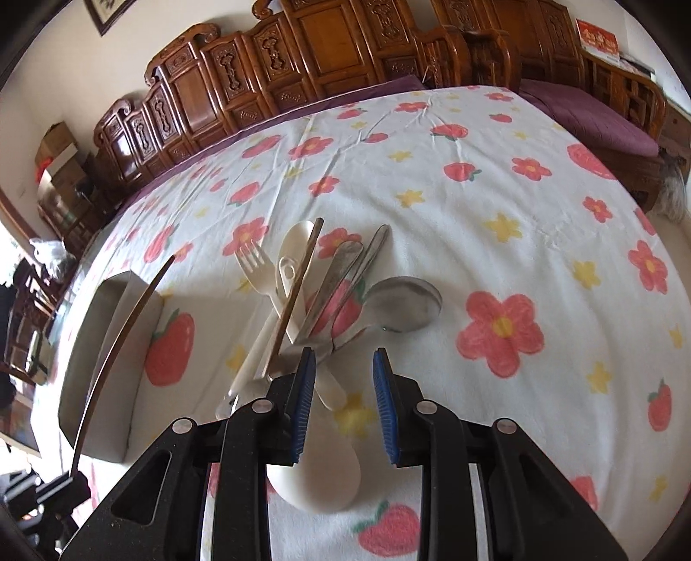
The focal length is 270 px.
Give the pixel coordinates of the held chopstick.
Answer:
(125, 329)

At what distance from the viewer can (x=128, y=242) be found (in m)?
0.426

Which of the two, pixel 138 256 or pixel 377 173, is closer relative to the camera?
pixel 377 173

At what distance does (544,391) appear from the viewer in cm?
10.7

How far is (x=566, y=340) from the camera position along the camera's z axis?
0.379 feet

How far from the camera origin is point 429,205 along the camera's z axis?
206 millimetres

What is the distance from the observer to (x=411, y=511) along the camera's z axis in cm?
9.7

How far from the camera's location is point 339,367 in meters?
0.154

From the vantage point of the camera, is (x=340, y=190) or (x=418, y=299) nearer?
(x=418, y=299)

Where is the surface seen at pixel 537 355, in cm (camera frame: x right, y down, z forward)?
(10.9, 3.6, 11.9)

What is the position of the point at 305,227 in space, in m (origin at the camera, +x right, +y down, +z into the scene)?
(-0.030, -0.049, 0.201)

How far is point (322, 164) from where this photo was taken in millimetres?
298

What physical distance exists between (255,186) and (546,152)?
367mm

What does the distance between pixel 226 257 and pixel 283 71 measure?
3.479 ft

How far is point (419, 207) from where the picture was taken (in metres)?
0.208

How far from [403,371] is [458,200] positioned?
0.488 feet

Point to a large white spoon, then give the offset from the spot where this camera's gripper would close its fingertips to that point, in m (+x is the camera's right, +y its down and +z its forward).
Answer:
(319, 479), offset (-0.013, 0.052, -0.027)

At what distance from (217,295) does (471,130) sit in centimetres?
34.4

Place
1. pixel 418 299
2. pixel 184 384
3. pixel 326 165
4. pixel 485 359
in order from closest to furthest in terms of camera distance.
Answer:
pixel 485 359
pixel 418 299
pixel 184 384
pixel 326 165

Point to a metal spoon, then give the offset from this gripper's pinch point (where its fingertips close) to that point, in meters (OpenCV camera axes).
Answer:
[403,304], offset (0.034, -0.029, 0.026)

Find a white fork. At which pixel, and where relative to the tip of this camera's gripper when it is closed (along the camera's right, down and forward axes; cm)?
(260, 268), offset (-7.3, -5.6, 9.2)
